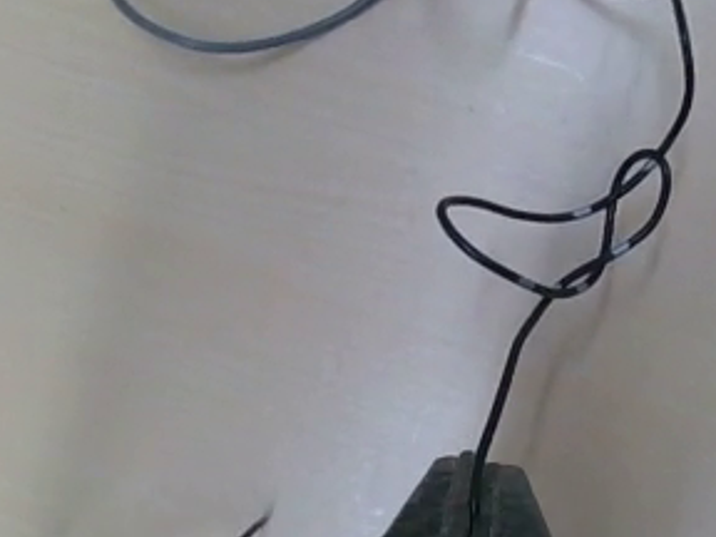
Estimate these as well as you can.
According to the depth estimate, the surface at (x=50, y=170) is 20 cm from the camera.
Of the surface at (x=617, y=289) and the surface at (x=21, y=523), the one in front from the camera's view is the surface at (x=617, y=289).
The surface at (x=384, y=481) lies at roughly 18 cm from the camera.
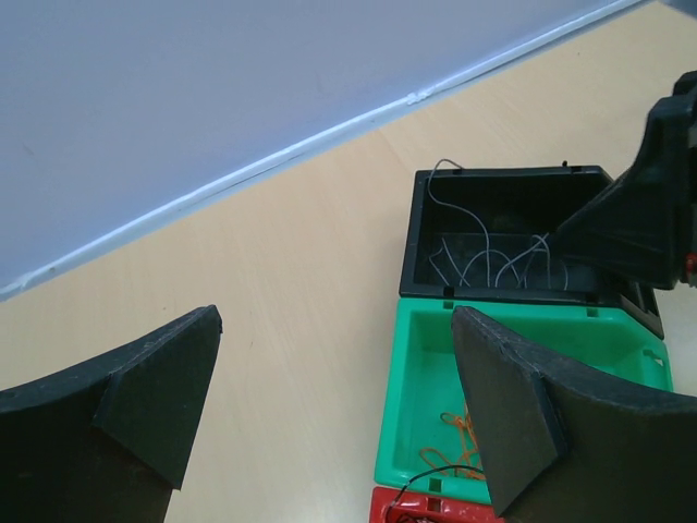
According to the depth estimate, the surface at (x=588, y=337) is 28 cm from the camera.
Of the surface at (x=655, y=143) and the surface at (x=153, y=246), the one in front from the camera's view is the surface at (x=655, y=143).
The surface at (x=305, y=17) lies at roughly 42 cm from the camera.
